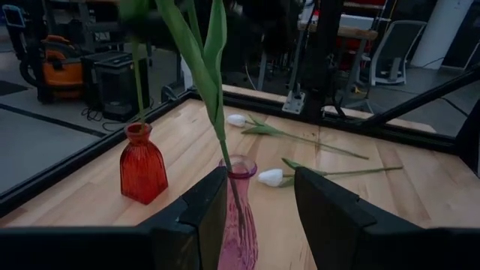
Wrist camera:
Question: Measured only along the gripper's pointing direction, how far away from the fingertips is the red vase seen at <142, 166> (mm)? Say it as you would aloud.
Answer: two hundred nine millimetres

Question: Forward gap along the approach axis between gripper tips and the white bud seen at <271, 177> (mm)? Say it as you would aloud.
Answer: two hundred eighty millimetres

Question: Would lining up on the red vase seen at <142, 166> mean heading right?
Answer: nope

